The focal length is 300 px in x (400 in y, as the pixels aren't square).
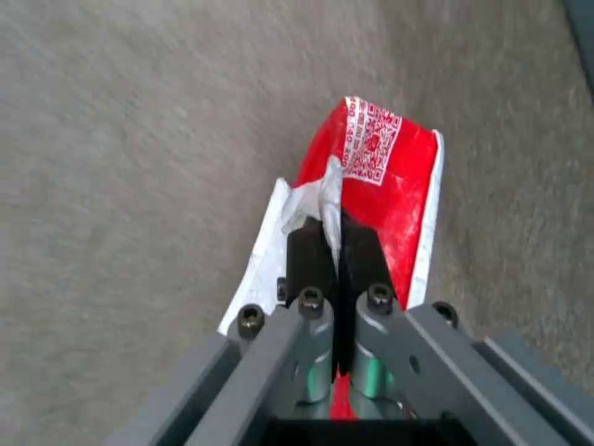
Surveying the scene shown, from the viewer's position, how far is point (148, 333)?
165 millimetres

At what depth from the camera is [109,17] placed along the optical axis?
17.7 centimetres

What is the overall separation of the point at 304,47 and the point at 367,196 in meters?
0.08

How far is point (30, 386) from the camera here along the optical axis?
159 millimetres

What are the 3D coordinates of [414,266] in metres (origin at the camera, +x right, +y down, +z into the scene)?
(0.061, 0.017, 0.156)

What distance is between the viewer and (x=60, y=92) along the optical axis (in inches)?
6.77

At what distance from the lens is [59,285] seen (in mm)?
164

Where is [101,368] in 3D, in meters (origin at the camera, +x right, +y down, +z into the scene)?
(-0.107, 0.059, 0.162)

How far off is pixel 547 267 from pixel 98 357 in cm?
26.6

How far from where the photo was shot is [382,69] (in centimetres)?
18.7

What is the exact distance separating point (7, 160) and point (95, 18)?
0.08 meters

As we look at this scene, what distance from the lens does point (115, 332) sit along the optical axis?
0.538 feet

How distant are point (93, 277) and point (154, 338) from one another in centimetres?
4.3

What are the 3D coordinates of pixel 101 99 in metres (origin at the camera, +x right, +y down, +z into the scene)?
(-0.114, -0.054, 0.173)

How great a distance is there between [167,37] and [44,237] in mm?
110

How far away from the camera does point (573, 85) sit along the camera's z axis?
0.639ft

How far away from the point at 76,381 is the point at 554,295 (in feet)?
0.92

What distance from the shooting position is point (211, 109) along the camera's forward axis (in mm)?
177
